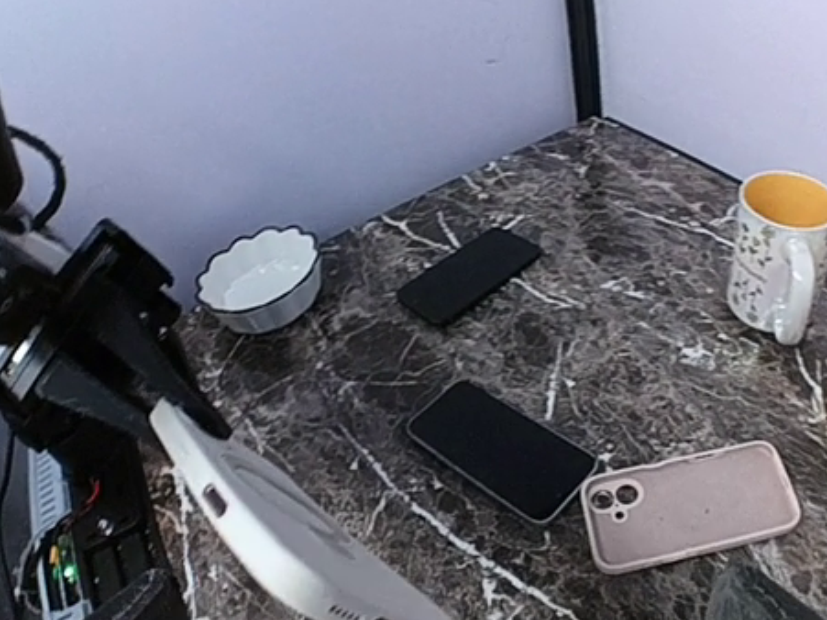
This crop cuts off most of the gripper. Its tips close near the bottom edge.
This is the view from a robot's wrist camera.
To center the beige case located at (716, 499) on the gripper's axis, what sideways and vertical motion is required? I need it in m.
0.187 meters right, 0.216 meters down.
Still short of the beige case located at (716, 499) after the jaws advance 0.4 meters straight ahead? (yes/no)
No.
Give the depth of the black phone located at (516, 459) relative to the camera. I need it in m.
Roughly 0.455 meters.
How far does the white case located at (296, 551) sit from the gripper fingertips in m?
Roughly 0.073 meters.
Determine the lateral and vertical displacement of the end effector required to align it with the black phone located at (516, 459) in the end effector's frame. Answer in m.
0.049 meters right, 0.219 meters down.
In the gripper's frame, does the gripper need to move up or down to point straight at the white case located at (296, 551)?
Down.
